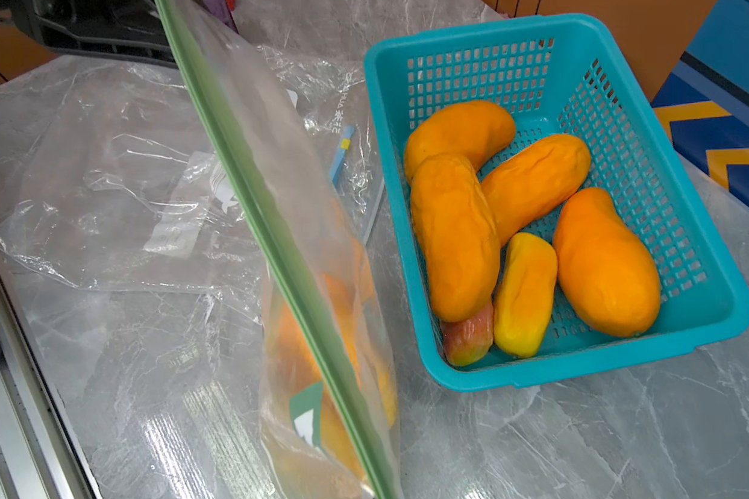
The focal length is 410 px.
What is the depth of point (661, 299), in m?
0.376
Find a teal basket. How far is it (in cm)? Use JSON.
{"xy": [546, 66], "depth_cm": 46.7}
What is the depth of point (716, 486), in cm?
36.3
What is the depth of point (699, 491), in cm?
36.1
